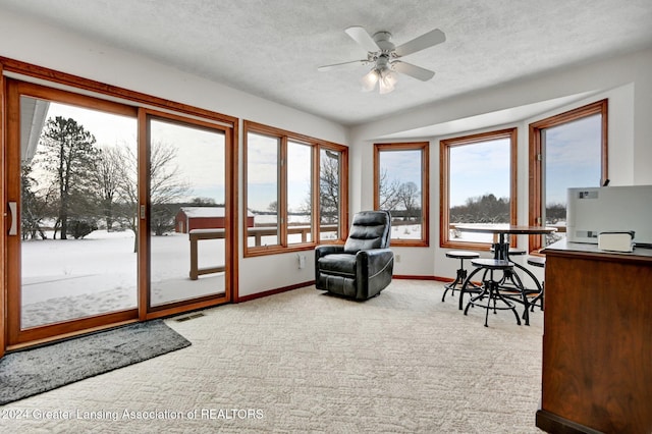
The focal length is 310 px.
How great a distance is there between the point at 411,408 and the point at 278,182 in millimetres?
3305

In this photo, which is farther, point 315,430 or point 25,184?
point 25,184

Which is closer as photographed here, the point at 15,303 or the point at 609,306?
the point at 609,306

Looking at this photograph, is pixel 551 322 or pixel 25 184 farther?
pixel 25 184

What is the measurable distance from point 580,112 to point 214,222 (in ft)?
14.3

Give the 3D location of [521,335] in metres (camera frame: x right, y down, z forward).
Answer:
(1.73, 1.05, 2.73)

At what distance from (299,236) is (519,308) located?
9.80 feet

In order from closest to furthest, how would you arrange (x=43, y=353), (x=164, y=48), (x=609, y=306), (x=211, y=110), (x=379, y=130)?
(x=609, y=306)
(x=43, y=353)
(x=164, y=48)
(x=211, y=110)
(x=379, y=130)

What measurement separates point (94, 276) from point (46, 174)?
97 cm

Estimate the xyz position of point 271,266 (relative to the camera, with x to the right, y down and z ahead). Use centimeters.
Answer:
(-74, 67, 416)

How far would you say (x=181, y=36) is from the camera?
262 centimetres

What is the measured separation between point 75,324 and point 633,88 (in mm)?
5477

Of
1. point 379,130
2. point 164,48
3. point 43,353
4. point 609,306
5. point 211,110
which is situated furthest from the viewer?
point 379,130

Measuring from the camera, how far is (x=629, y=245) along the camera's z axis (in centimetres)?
144

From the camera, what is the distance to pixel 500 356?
7.64ft

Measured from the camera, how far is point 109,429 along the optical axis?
60.6 inches

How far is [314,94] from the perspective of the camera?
3.93 metres

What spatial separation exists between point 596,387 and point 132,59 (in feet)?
13.5

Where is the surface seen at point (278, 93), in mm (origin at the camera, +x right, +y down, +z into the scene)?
(-600, -1568, 3891)

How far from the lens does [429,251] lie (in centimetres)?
504

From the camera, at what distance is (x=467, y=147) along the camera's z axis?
4.82m

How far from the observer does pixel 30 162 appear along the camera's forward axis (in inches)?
98.4

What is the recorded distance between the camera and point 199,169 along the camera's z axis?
3.53 metres
